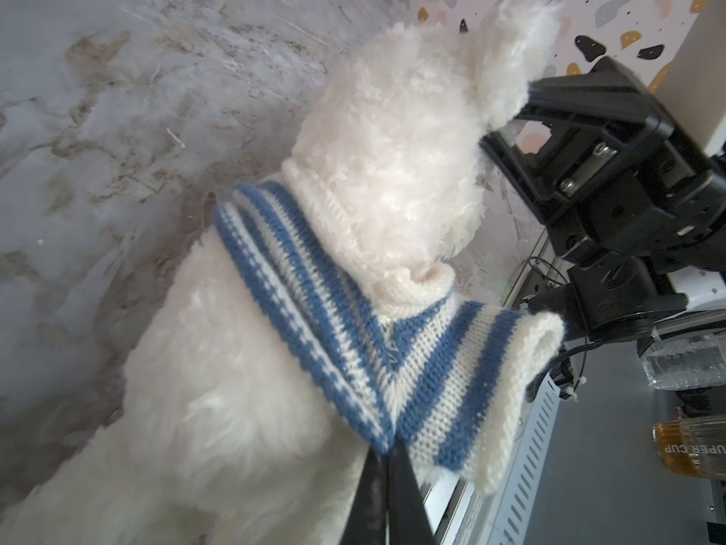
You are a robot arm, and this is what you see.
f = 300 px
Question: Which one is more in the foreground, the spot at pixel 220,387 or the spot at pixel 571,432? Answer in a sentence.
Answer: The spot at pixel 220,387 sits closer.

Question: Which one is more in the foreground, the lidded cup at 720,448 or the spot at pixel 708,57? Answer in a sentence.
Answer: The spot at pixel 708,57 sits closer.

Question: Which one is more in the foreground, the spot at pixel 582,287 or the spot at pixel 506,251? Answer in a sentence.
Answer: The spot at pixel 582,287 sits closer.

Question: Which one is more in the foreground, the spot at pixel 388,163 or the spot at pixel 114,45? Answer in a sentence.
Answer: The spot at pixel 388,163 sits closer.

